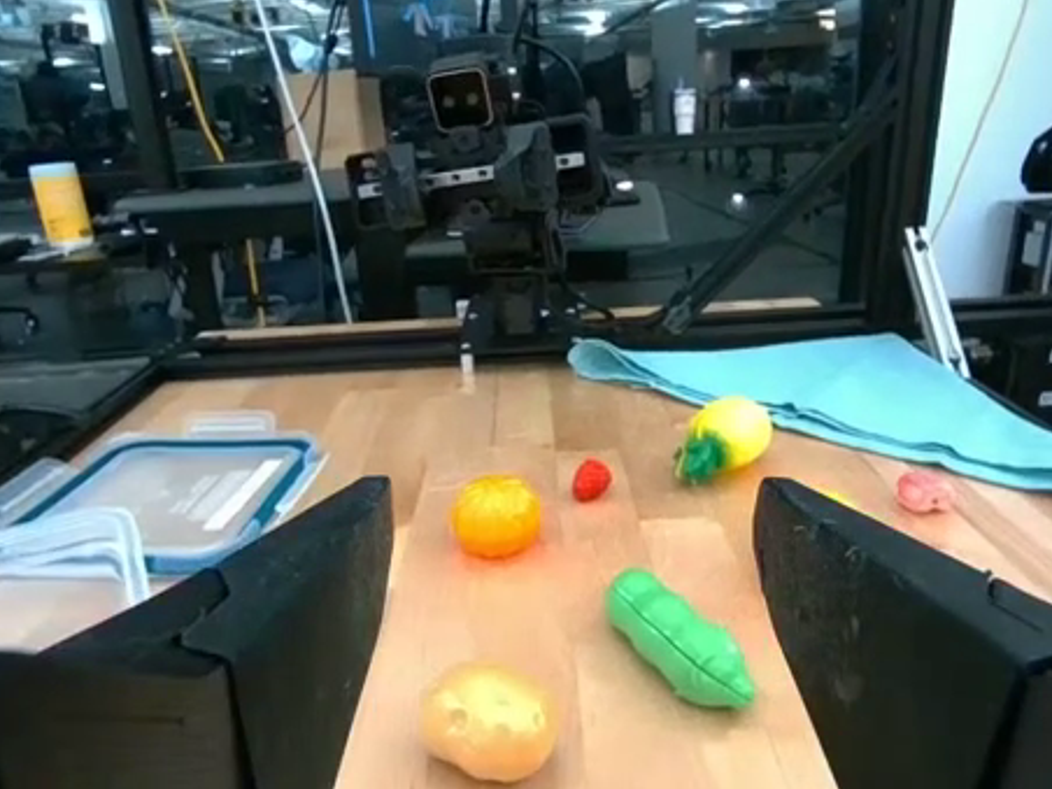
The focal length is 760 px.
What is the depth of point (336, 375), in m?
0.743
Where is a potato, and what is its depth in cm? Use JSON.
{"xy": [489, 720], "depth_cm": 27.8}
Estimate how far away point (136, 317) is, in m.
3.510
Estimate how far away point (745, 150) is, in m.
3.575
